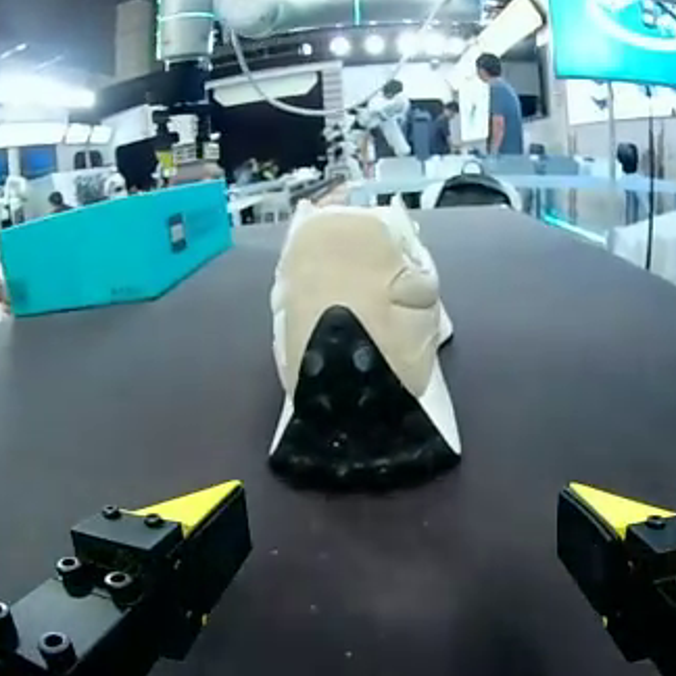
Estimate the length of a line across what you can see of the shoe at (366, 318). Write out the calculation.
Real size: about 11.9 cm
Edges: (366, 205), (366, 483)
Size in the image = 483 - 205 = 278 px
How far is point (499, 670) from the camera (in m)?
0.10
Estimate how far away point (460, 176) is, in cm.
173.9
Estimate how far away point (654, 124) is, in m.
3.10
